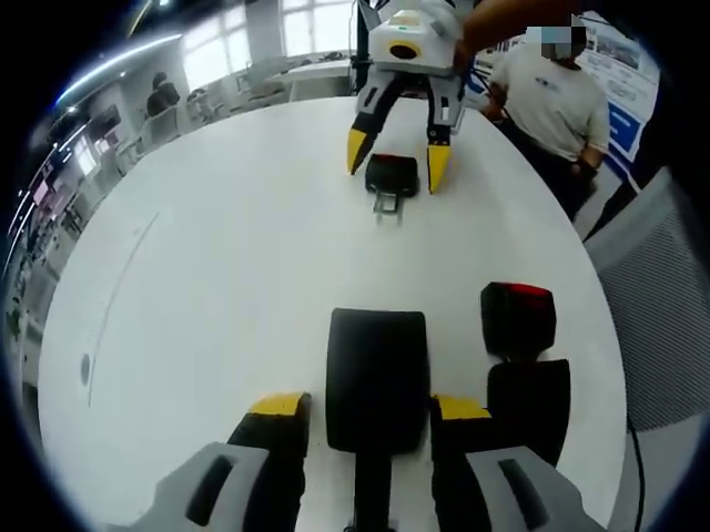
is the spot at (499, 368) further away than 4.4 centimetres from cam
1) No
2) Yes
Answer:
2) Yes
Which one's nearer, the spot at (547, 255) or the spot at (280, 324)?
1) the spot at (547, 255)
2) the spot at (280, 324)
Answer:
2) the spot at (280, 324)
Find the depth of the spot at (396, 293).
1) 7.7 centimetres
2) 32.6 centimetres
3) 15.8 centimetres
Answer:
3) 15.8 centimetres
